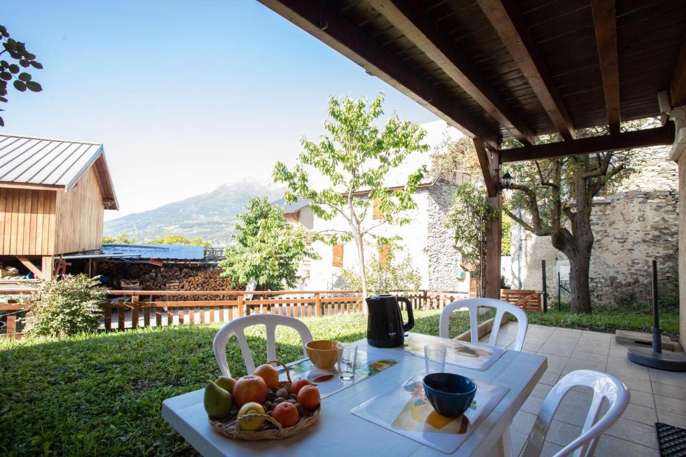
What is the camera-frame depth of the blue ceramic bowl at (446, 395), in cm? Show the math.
Opposite edges: (423, 388), (476, 388)
Actual span parallel to the image plane ≈ 15.0 cm
Apparent span = 476 - 423 = 53 px
Focal length ≈ 340 px
Depth = focal length * actual span / apparent span = 340 * 15.0 / 53 = 96.2 cm
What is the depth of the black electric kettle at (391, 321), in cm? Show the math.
Opposite edges: (389, 294), (389, 348)
Actual span parallel to the image plane ≈ 26.4 cm
Apparent span = 348 - 294 = 54 px
Depth = focal length * actual span / apparent span = 340 * 26.4 / 54 = 166.2 cm
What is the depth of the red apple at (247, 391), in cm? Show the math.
Opposite edges: (232, 391), (268, 391)
Actual span parallel to the image plane ≈ 9.4 cm
Apparent span = 268 - 232 = 36 px
Depth = focal length * actual span / apparent span = 340 * 9.4 / 36 = 88.8 cm
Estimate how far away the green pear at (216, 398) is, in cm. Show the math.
Opposite edges: (214, 382), (214, 420)
Actual span parallel to the image plane ≈ 9.9 cm
Apparent span = 420 - 382 = 38 px
Depth = focal length * actual span / apparent span = 340 * 9.9 / 38 = 88.6 cm
